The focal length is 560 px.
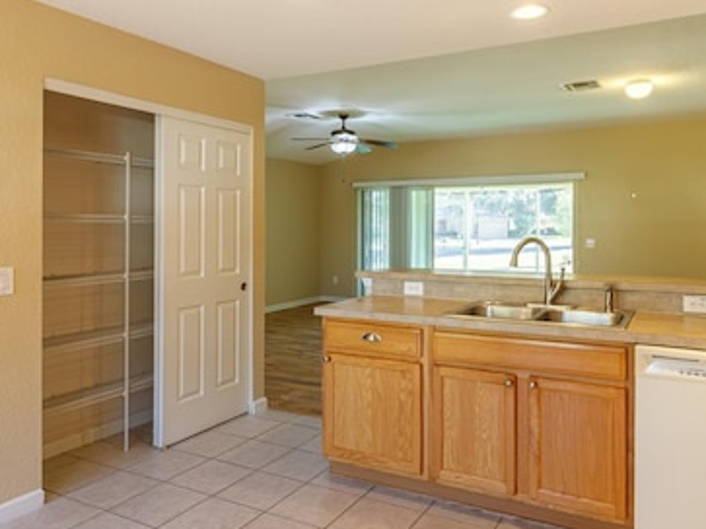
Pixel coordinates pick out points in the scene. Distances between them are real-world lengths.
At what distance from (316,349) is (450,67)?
3282 mm

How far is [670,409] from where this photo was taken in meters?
2.14

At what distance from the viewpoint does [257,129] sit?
13.1 feet

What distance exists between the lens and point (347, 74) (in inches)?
171

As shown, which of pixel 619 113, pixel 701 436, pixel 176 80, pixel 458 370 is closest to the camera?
pixel 701 436

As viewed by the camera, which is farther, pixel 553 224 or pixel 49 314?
pixel 553 224

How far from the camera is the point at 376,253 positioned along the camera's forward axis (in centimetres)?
914

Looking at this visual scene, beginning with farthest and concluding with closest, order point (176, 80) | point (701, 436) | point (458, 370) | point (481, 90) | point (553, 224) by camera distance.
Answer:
point (553, 224) > point (481, 90) > point (176, 80) > point (458, 370) > point (701, 436)

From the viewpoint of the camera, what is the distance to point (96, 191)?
3626mm

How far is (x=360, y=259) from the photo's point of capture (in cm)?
923

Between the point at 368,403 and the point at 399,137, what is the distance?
5.52 m

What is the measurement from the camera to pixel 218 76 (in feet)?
12.1

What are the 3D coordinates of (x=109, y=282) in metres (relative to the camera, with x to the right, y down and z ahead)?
(-1.54, 0.10, 3.75)

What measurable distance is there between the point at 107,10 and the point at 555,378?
2711 mm

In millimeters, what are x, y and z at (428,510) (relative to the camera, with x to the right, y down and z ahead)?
(366, 1147, 2729)

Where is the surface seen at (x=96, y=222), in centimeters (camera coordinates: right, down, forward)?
(-157, -27, 360)

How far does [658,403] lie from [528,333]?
0.56 metres

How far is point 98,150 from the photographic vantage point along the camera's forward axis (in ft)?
11.8

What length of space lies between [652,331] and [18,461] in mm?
2857

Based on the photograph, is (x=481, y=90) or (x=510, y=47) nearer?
(x=510, y=47)

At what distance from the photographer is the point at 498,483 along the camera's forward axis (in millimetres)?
2565

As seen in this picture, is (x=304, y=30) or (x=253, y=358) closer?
(x=304, y=30)

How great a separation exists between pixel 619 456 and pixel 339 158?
727cm
